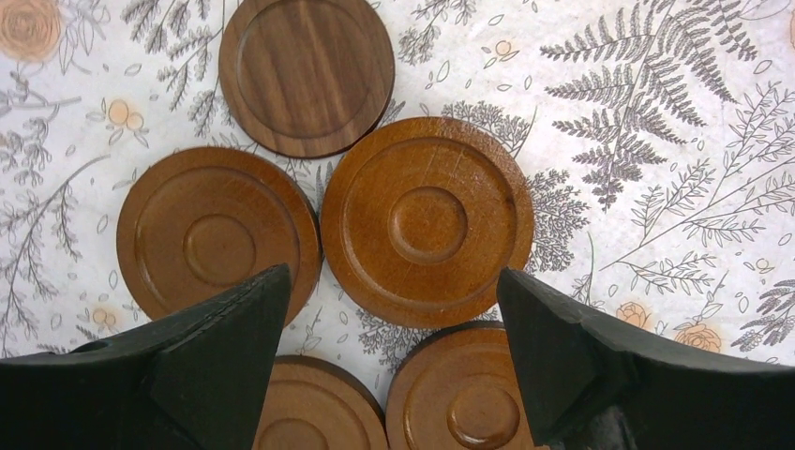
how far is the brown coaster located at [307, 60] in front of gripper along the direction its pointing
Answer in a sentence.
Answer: The forward distance from the fingertips along the gripper's pointing direction to the brown coaster located at [307, 60] is 4.5 in.
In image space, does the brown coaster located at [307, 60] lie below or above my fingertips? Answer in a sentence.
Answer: The brown coaster located at [307, 60] appears above the fingertips in the camera image.
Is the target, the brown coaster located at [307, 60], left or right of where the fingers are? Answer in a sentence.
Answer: The lateral correction needed for the brown coaster located at [307, 60] is to the left.
